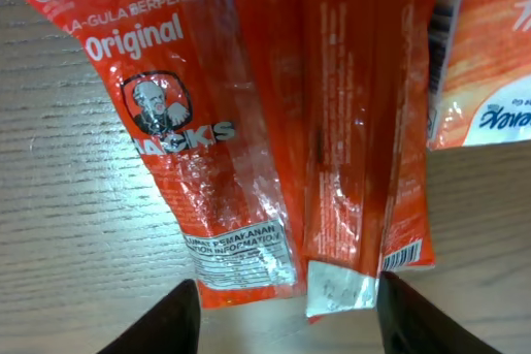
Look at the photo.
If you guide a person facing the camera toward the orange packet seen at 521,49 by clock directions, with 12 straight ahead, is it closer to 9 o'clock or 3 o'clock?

9 o'clock

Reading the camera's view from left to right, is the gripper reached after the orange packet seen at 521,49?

no

